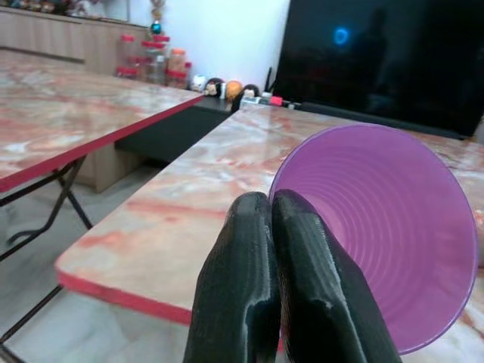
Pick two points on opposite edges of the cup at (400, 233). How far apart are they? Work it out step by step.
Actual size ≈ 7.5 cm
Edge pixels: (317, 133), (463, 308)
Apparent size = √((463 - 317)² + (308 - 133)²) = 228 px
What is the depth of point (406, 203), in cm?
13.0
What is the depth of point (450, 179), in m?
0.110
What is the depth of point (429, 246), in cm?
11.9
